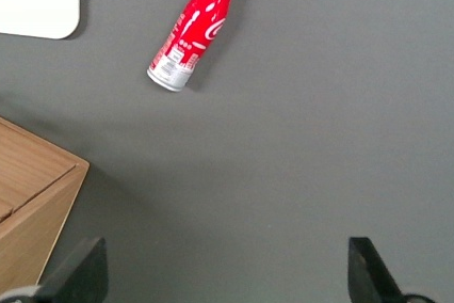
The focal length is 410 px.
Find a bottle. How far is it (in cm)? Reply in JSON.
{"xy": [199, 22], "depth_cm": 50.8}
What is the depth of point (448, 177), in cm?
58.9
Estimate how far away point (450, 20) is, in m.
0.539
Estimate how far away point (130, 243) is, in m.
0.644
